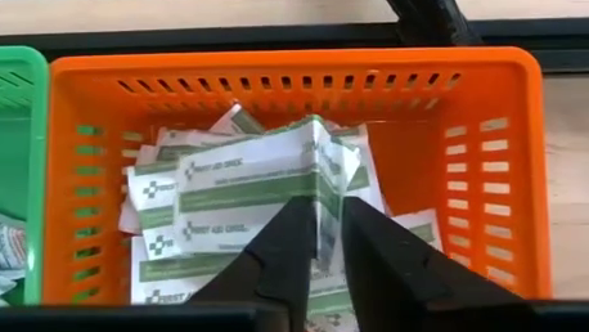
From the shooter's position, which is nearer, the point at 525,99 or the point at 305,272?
the point at 305,272

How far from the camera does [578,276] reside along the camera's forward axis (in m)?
0.172

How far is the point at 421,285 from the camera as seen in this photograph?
0.208 ft

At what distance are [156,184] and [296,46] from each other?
7.4 cm

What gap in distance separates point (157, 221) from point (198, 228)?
0.015m

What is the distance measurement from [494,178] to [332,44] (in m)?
0.076

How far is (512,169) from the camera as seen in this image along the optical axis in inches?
5.02

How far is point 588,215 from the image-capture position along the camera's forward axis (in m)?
0.172

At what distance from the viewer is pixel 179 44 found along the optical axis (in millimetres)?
163

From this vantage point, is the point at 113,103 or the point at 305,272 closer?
the point at 305,272

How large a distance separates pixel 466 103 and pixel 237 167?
8.4 cm

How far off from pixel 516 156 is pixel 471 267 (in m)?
0.046

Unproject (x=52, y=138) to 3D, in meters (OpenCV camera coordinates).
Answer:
(-0.074, -0.009, 0.126)

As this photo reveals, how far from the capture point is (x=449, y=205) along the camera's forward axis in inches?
6.47

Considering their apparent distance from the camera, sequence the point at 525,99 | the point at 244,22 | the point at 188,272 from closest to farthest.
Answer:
the point at 525,99 < the point at 188,272 < the point at 244,22

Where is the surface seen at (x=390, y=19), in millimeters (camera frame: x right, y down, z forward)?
(40, -61, 172)

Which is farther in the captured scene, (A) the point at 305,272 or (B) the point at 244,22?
(B) the point at 244,22

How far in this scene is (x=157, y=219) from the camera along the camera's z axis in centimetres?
14.3

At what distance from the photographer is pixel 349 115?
6.52 inches

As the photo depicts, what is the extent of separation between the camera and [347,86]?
0.464ft

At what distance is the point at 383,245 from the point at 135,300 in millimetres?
100

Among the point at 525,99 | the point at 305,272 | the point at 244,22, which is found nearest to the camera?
the point at 305,272

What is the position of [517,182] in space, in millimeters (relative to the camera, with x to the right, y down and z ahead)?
(67, 5, 126)
